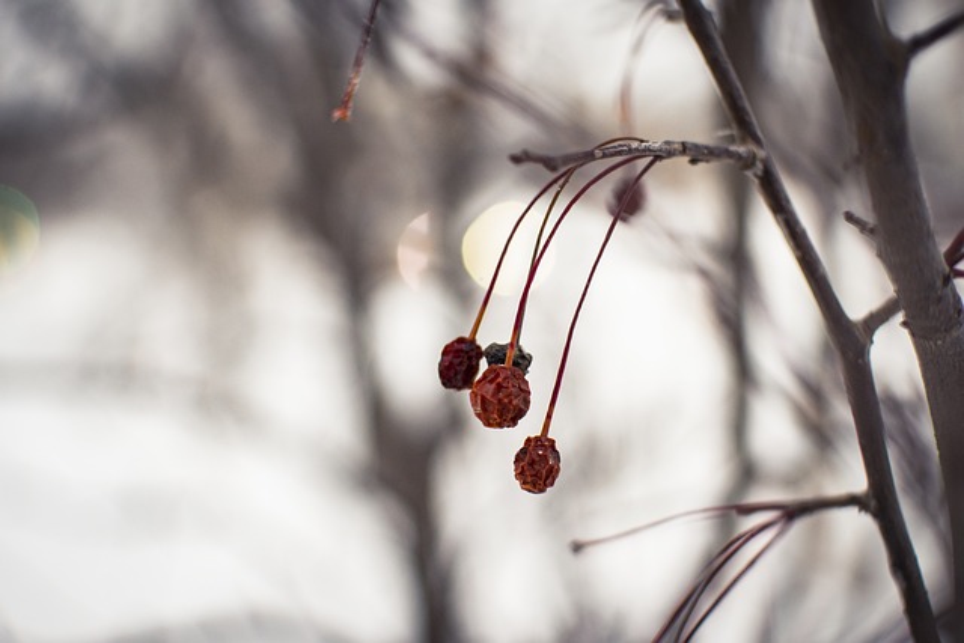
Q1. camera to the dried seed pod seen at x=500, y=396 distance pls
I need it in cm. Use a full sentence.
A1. The depth of the dried seed pod seen at x=500, y=396 is 16.6 centimetres.

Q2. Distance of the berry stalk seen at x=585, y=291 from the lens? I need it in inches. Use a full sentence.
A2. In this image, the depth of the berry stalk seen at x=585, y=291 is roughly 6.4 inches.

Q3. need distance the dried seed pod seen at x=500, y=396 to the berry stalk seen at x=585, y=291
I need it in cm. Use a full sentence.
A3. The distance from the dried seed pod seen at x=500, y=396 to the berry stalk seen at x=585, y=291 is 2.0 centimetres.

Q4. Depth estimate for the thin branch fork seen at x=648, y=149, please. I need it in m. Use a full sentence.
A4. In camera coordinates, the thin branch fork seen at x=648, y=149 has a depth of 0.142 metres.

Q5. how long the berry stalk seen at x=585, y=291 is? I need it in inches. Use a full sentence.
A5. Judging from the image, the berry stalk seen at x=585, y=291 is about 1.7 inches long.

